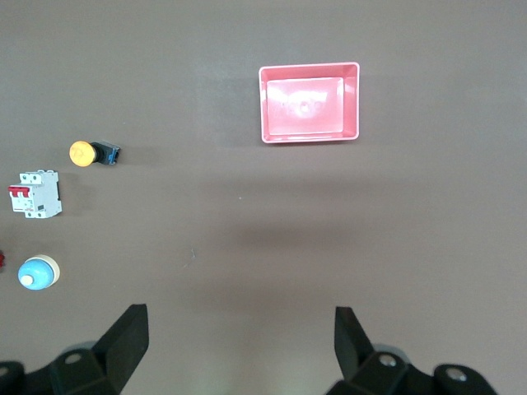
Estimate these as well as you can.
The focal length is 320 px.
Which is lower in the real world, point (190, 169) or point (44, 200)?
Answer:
point (190, 169)
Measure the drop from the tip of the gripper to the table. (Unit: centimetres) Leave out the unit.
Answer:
40.3
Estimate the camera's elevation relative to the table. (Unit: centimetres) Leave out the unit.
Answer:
55.1
